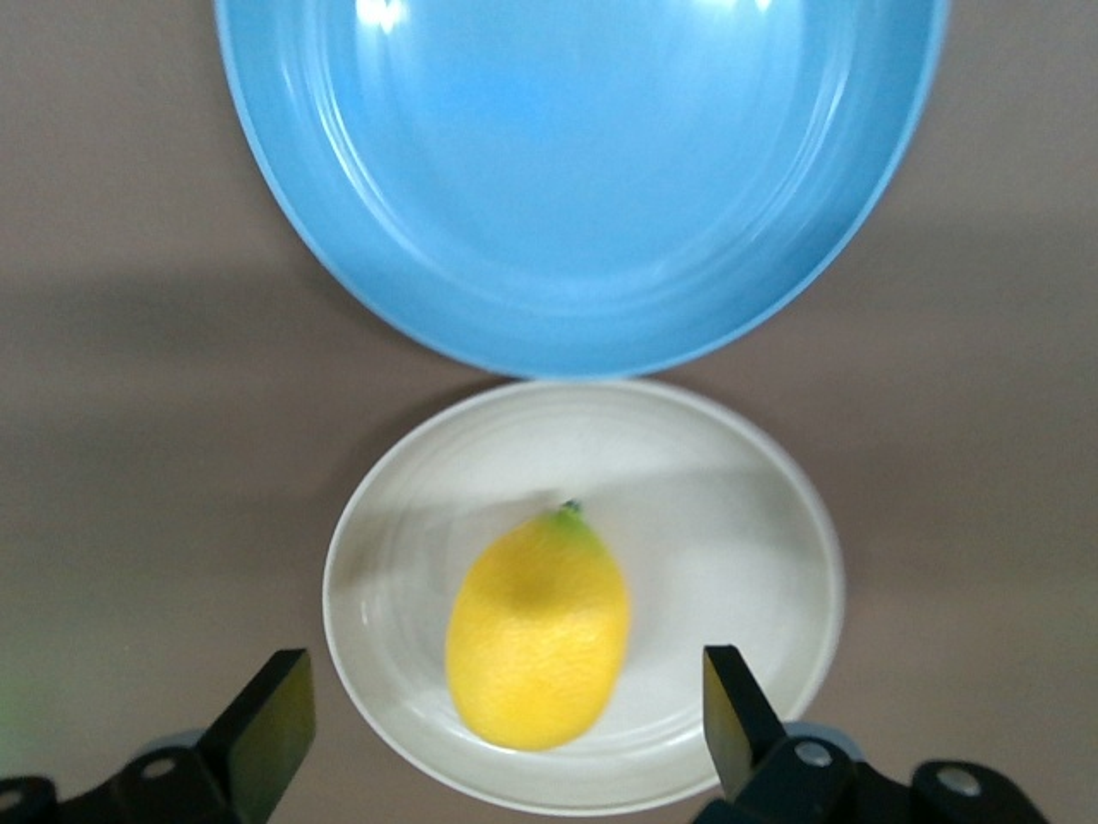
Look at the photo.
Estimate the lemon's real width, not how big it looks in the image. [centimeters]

7.3

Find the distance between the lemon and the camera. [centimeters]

22.3

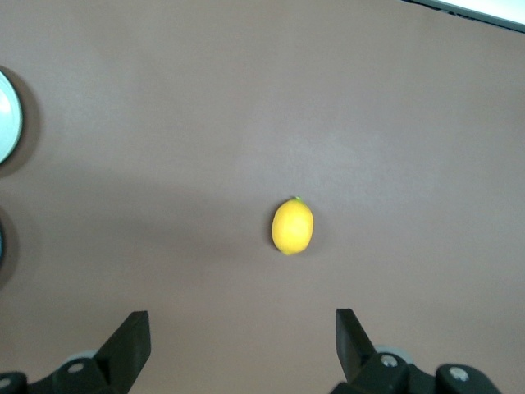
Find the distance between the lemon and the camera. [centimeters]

46.3

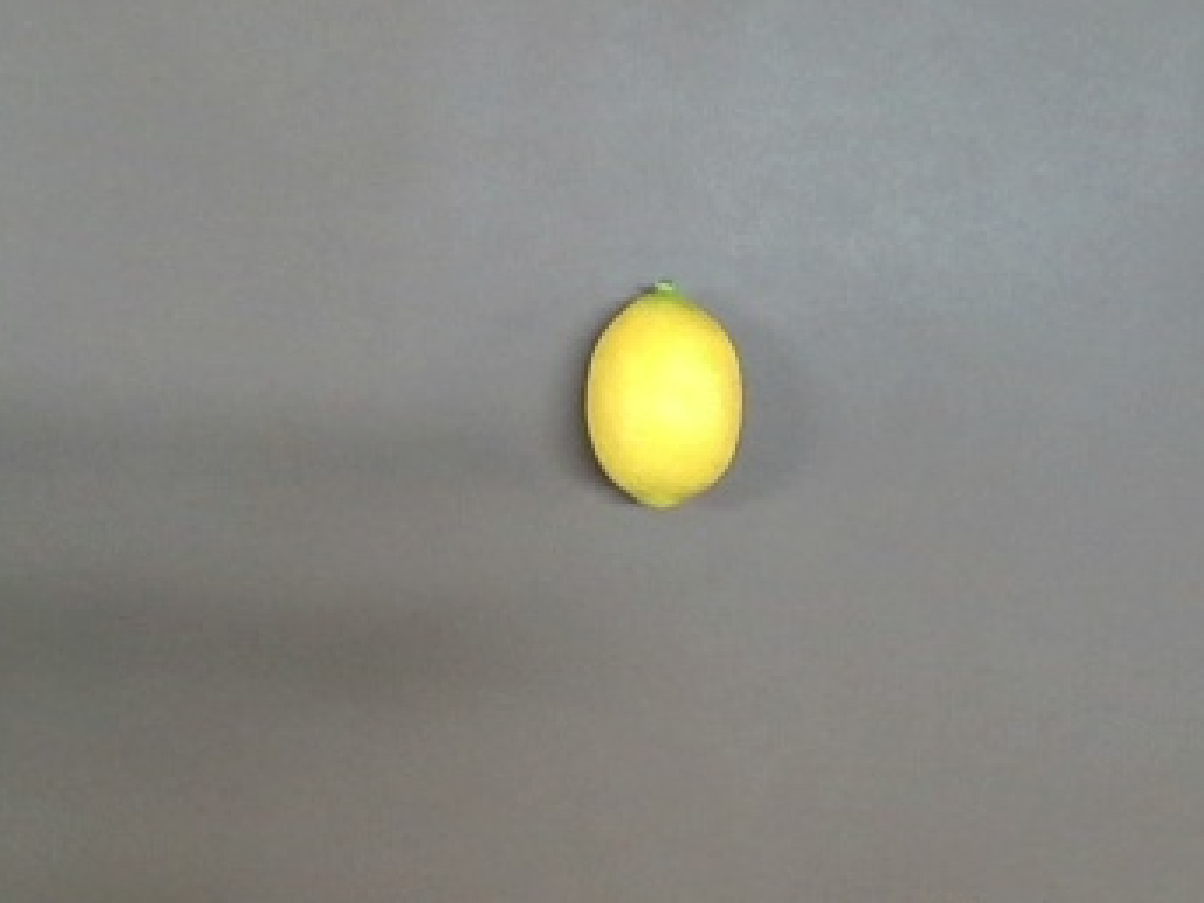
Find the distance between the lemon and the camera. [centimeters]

53.6

